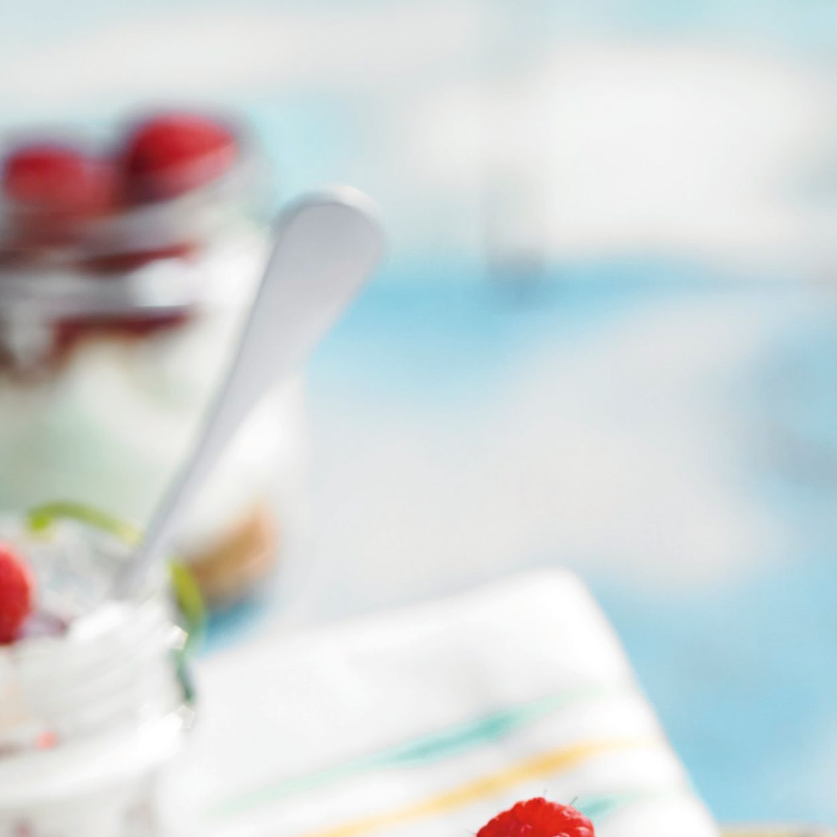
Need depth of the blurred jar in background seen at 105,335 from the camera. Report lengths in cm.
78.7 centimeters
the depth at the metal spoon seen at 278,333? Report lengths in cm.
62.7 centimeters
